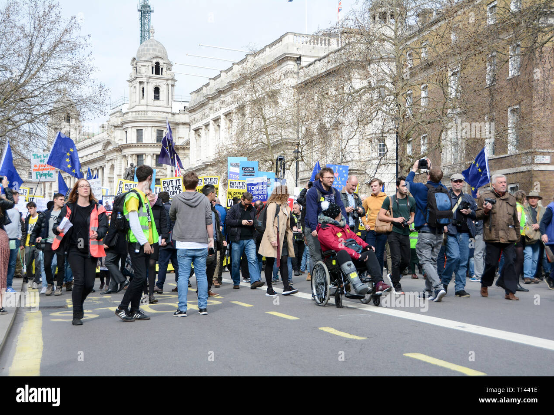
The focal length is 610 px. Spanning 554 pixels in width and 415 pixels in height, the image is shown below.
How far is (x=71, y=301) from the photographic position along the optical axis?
11538 mm

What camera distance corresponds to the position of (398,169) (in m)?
26.2

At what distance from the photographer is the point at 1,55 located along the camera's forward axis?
959 inches

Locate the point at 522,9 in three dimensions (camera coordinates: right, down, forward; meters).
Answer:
(5.86, -4.73, 14.48)

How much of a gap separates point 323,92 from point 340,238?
18.5m

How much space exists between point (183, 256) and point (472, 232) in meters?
5.07

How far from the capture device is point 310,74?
42563 millimetres

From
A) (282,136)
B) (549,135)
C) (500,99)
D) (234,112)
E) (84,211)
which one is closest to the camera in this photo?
(84,211)

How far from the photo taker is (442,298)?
950cm

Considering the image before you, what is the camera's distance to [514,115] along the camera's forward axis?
95.4 feet

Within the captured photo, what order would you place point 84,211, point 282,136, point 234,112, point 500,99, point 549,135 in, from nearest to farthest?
1. point 84,211
2. point 500,99
3. point 549,135
4. point 282,136
5. point 234,112

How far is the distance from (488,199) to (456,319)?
3.02 m

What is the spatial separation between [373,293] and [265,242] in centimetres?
273

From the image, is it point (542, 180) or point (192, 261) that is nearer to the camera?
point (192, 261)

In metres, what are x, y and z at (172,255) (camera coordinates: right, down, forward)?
(-2.17, 0.99, 12.63)

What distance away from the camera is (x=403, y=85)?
2528cm

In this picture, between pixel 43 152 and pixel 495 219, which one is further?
pixel 43 152

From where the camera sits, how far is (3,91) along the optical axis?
78.9 feet

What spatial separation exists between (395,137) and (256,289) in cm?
1829

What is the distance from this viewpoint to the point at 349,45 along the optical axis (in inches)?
1012

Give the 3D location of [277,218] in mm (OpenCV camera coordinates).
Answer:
(16, 198, 10836)

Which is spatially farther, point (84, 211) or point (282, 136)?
point (282, 136)

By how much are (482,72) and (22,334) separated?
21792mm
